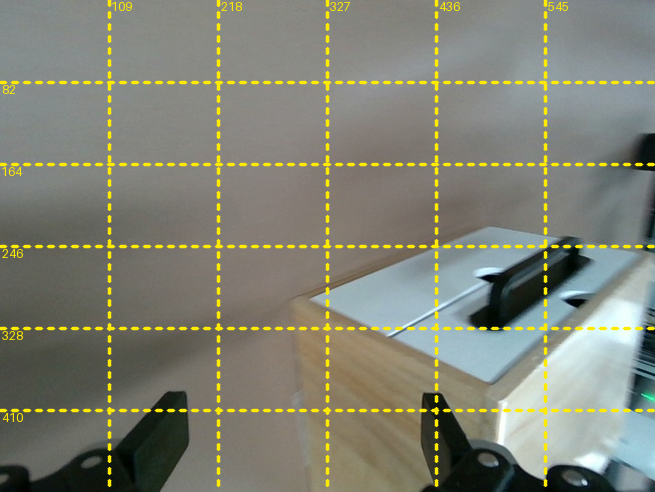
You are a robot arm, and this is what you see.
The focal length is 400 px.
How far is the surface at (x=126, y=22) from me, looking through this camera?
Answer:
Roughly 24.7 centimetres.
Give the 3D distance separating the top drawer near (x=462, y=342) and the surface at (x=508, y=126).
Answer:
Roughly 40.3 centimetres.
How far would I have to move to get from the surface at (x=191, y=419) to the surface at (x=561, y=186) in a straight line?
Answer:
Roughly 72.4 centimetres.
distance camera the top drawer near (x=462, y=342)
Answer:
Roughly 29.0 centimetres.
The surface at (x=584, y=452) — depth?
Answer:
Roughly 37.9 centimetres.
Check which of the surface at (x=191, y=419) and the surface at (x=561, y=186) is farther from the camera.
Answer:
The surface at (x=561, y=186).
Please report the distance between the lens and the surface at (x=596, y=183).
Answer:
Roughly 85.0 centimetres.
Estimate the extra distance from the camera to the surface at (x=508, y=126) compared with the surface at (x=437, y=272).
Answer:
Roughly 15.1 centimetres.
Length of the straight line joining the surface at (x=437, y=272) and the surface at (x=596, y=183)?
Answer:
Roughly 65.5 centimetres.
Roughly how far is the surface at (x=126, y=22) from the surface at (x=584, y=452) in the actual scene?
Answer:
Roughly 52.1 centimetres.
